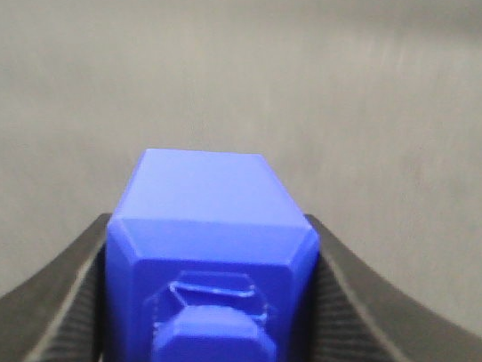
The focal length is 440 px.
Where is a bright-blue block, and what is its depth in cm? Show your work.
Pixel: (212, 245)
Edge pixels: (106, 256), (316, 258)
Span in the image = sqrt((316 - 106)**2 + (258 - 256)**2) = 210 px
Actual span ~ 4.5 cm
Depth = focal length * actual span / span in the image = 440 * 4.5 / 210 = 9.4 cm
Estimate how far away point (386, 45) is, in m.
0.546
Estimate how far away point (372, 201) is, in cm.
39.9
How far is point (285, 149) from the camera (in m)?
0.438
